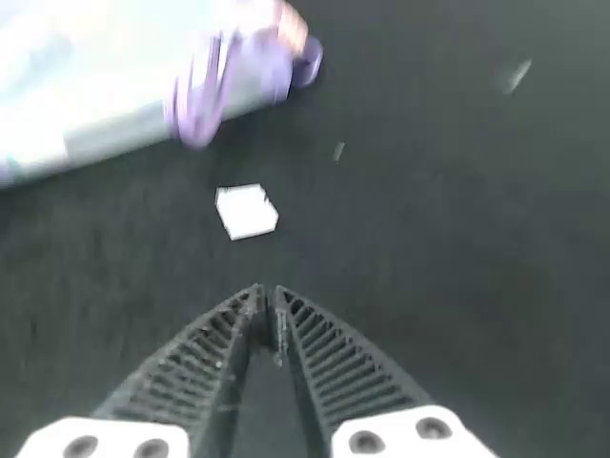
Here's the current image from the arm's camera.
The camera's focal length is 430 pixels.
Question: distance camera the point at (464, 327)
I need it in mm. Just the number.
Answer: 209

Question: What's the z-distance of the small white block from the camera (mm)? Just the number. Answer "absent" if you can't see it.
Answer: 215

